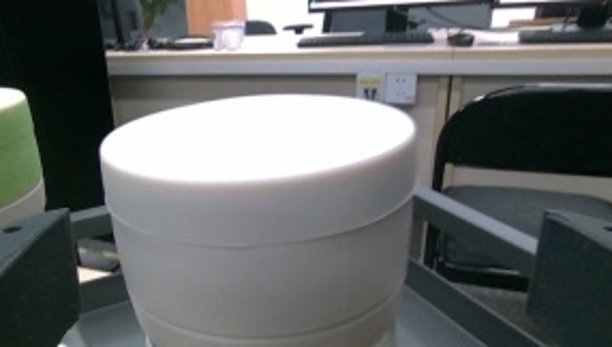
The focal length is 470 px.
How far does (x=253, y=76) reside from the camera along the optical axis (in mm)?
1573

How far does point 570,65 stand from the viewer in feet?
4.395

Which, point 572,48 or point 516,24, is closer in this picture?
point 572,48

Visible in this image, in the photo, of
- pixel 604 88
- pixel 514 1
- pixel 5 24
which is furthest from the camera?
pixel 514 1

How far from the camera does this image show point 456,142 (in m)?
0.946

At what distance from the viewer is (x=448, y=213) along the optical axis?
336 mm

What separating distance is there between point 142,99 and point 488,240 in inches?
63.65

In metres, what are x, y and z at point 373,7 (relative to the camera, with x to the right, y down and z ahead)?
(0.232, -0.583, 1.699)

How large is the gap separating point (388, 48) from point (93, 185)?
1022 mm

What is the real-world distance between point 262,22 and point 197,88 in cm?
83.2

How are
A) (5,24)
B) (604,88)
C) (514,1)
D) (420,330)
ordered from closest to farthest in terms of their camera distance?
(420,330) → (604,88) → (5,24) → (514,1)

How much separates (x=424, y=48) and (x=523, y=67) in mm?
277

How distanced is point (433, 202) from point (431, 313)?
81 millimetres

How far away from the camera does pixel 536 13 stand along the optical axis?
1690mm

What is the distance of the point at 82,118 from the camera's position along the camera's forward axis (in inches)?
53.86

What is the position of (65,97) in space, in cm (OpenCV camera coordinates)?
(-72.4, -22.9, 134.4)

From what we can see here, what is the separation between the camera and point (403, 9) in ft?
5.518

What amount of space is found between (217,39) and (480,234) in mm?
1503

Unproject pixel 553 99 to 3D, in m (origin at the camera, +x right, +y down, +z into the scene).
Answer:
(0.409, -0.122, 0.824)

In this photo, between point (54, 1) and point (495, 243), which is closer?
point (495, 243)

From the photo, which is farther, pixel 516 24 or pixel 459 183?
pixel 516 24

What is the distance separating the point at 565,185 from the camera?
54.80 inches

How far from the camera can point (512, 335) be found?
0.270m
